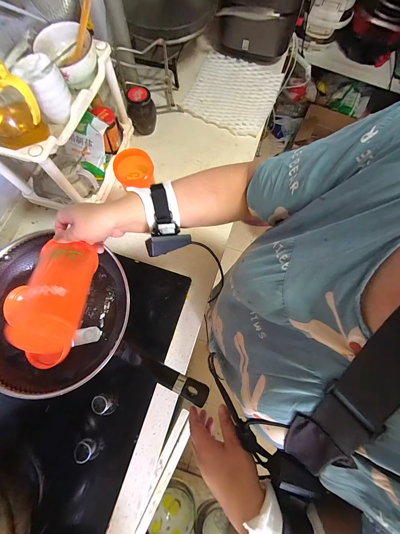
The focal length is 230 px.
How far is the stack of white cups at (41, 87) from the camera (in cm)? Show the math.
Opposite edges: (20, 59), (67, 122)
Physical size ≈ 15.8 cm
Size in the image = √((67 - 20)² + (122 - 59)²) = 79 px
Distance = focal length × physical size / size in the image = 230 × 15.8 / 79 = 46.0 cm
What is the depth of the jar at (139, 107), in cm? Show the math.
Opposite edges: (139, 85), (144, 136)
Physical size ≈ 15.9 cm
Size in the image = √((144 - 139)² + (136 - 85)²) = 51 px
Distance = focal length × physical size / size in the image = 230 × 15.9 / 51 = 71.7 cm
